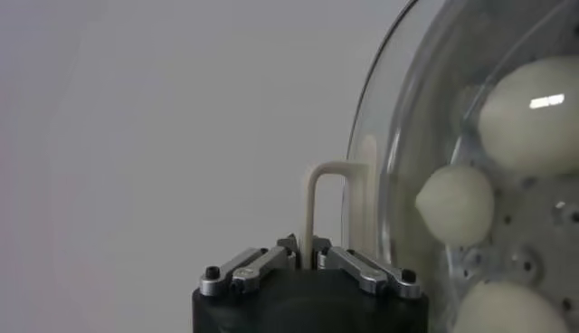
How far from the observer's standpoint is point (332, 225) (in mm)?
505

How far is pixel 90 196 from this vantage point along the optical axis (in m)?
0.47

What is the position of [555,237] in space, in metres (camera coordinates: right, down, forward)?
(0.168, 0.044, 0.188)

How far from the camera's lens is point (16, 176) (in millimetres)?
463

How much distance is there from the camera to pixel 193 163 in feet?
1.61

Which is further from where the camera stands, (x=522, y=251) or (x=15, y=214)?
(x=15, y=214)

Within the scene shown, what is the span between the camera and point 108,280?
0.48 meters

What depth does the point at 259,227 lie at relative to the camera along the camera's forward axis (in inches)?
19.68

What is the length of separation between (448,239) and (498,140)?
0.10 metres

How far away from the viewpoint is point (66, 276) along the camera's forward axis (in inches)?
18.86

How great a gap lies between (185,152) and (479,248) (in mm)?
418

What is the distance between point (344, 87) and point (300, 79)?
0.237 ft

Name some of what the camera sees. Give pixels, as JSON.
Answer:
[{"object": "handle", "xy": [312, 204]}, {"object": "cover", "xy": [364, 173]}]

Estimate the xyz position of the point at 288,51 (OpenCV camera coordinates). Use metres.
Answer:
(-0.005, -0.187, 0.478)

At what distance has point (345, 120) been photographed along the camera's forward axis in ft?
1.63

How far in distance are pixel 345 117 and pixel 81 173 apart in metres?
0.43

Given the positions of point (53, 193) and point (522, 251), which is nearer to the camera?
point (522, 251)
